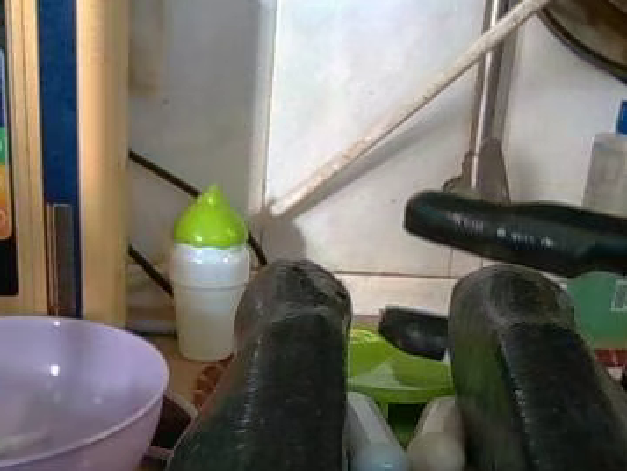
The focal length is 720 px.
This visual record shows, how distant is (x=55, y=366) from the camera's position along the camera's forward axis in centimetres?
35.6

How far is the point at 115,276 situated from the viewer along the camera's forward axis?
0.419 meters

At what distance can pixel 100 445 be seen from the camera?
0.877ft

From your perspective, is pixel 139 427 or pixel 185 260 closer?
pixel 139 427

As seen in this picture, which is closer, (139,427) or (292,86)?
(139,427)

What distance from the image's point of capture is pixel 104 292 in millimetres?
410

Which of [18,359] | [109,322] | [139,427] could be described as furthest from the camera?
[109,322]

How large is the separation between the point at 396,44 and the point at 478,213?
14.47 inches

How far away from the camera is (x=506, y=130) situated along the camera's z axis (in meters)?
0.582

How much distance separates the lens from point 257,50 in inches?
21.26

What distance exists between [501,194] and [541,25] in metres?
0.153

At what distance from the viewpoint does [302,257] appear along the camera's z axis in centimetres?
57.8

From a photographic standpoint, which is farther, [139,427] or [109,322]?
[109,322]

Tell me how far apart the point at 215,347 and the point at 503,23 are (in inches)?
11.36

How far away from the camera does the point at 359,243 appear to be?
1.913ft

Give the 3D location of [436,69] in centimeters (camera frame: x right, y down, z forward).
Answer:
(9.8, -13.2, 56.4)

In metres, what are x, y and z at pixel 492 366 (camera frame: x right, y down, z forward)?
(0.019, 0.014, 0.076)

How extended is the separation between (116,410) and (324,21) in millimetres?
338

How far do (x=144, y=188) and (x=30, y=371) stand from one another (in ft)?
0.711

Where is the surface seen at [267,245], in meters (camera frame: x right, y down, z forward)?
(-0.037, 0.008, 0.571)

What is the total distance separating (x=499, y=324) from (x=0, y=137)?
0.347 metres

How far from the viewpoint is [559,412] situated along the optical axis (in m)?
0.064

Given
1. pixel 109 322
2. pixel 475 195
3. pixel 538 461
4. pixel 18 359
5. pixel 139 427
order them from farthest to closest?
pixel 475 195 > pixel 109 322 > pixel 18 359 > pixel 139 427 > pixel 538 461
